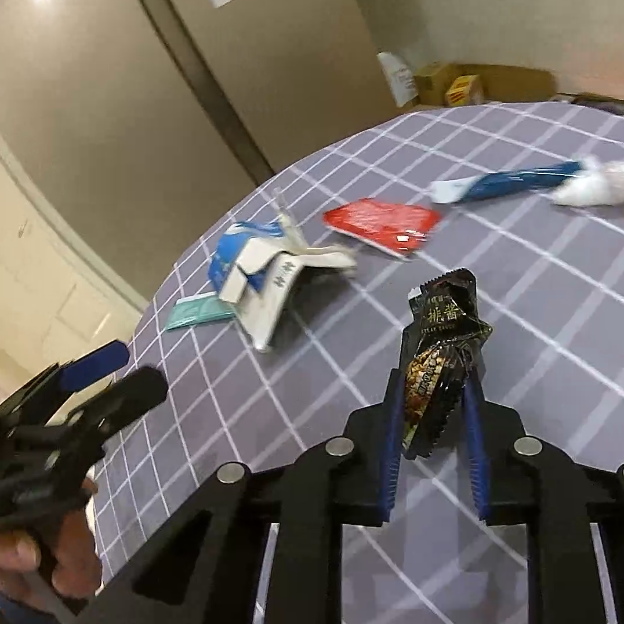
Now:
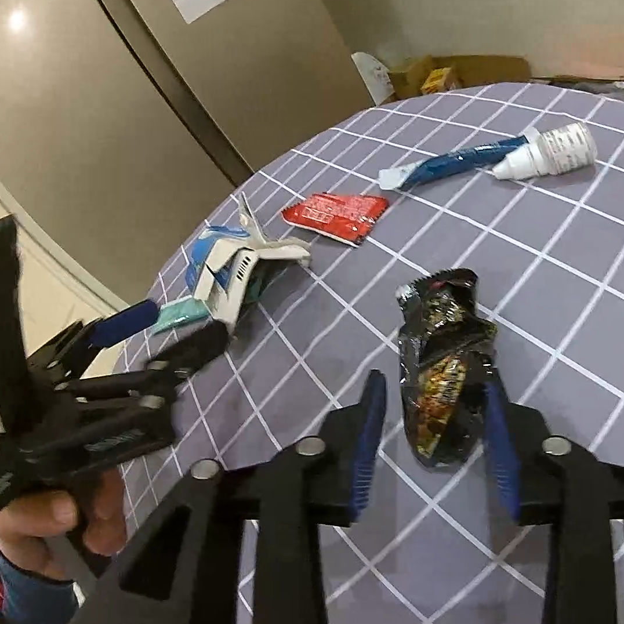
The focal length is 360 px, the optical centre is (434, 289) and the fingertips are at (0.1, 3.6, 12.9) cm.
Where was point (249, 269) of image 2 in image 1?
[291, 276]
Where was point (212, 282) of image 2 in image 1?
[243, 284]
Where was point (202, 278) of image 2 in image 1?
[230, 278]
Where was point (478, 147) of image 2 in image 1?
[538, 168]
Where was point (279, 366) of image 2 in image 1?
[316, 379]
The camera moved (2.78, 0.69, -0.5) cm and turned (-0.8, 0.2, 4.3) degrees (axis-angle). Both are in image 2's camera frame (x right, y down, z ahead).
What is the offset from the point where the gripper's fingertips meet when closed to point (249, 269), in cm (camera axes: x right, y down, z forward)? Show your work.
Same point in image 1: (291, 276)
Lens distortion: too large to triangulate
Estimated depth ≈ 17.7 cm
Right of the camera ≈ -10.1 cm
Down from the camera ≈ -1.1 cm
From the fingertips = (right, down, depth) − fingertips = (-10.1, -1.1, 17.7) − (0.1, 3.6, 12.9) = (-10.2, -4.7, 4.8) cm
Would closing now pinch that exact spot? no
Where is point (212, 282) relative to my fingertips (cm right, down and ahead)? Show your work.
Same point in image 1: (243, 284)
Lens distortion: too large to triangulate
Estimated depth ≈ 19.5 cm
Right of the camera ≈ -14.0 cm
Down from the camera ≈ -0.4 cm
From the fingertips = (right, down, depth) − fingertips = (-14.0, -0.4, 19.5) − (0.1, 3.6, 12.9) = (-14.1, -4.0, 6.6) cm
Would closing now pinch that exact spot? no
